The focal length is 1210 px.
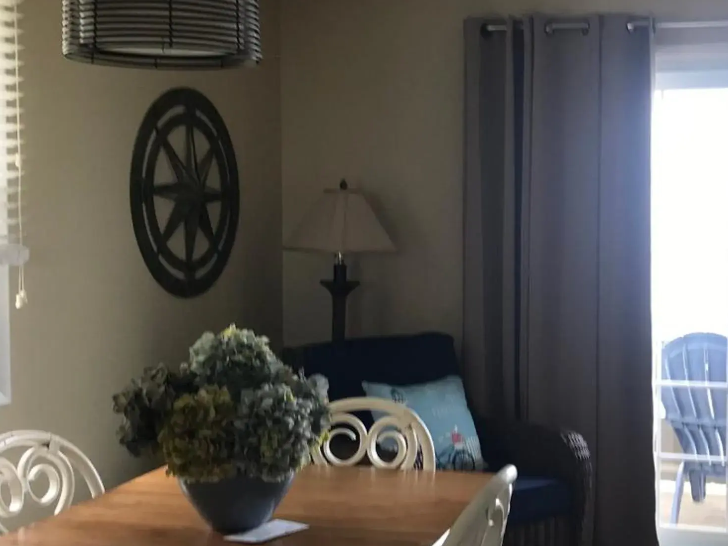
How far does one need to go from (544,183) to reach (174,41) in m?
2.81

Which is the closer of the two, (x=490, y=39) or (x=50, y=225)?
(x=50, y=225)

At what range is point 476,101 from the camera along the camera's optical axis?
489 cm

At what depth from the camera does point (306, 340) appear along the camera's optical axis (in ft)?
17.5

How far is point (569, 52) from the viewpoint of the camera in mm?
4732

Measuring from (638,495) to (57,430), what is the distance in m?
2.20

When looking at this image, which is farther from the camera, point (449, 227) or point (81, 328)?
point (449, 227)

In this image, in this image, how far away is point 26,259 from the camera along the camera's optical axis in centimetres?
368

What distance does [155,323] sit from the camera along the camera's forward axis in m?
4.41

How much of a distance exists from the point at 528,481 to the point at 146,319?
147cm

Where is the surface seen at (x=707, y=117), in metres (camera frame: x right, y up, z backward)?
(1.40, 0.64, -4.81)

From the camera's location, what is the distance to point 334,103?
5.24 m

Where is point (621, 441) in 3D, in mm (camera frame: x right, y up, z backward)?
(1015, -666, -4685)

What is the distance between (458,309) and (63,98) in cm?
191

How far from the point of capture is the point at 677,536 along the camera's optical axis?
494 centimetres

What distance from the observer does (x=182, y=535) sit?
2.66 m

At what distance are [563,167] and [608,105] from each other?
0.98ft

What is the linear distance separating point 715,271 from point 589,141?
0.77 metres

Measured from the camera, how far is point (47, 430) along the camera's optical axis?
3.89m

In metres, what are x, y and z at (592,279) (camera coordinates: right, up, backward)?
(0.90, -0.03, -4.69)
